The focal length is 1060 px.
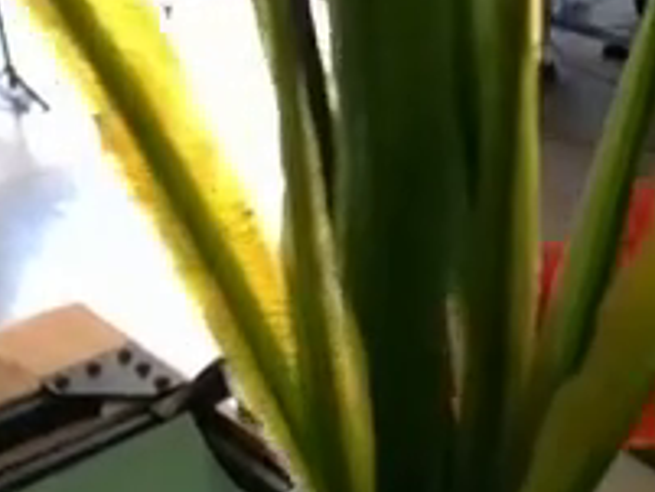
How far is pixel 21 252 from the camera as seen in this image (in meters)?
2.742

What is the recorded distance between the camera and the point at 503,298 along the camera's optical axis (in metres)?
0.084

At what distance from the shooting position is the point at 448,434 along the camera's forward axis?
8.6 centimetres

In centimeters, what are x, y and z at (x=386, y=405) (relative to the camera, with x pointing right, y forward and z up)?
(0.5, 8.5, -1.3)

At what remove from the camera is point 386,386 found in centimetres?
8.5

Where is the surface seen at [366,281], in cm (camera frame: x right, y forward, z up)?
(0.3, 8.3, -0.3)

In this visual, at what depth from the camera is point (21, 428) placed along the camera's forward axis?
23.39 inches

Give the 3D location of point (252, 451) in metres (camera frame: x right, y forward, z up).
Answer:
(-0.037, 0.548, -0.106)

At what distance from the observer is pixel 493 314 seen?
8.4 centimetres

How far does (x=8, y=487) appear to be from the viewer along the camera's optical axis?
0.546 m

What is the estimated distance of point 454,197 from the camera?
0.266 ft

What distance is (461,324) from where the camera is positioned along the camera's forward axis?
84 mm
